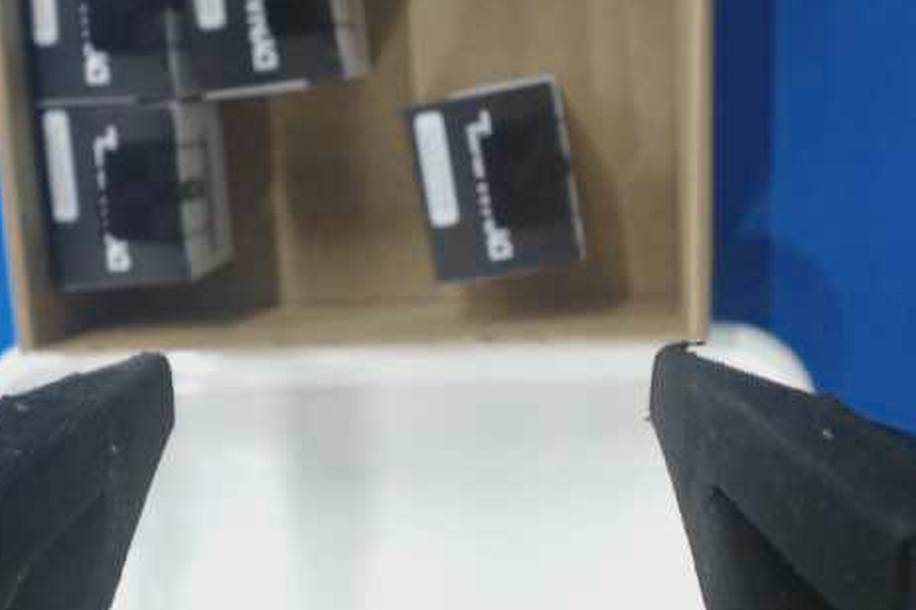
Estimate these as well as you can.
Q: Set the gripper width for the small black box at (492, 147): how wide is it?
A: 4.6 centimeters
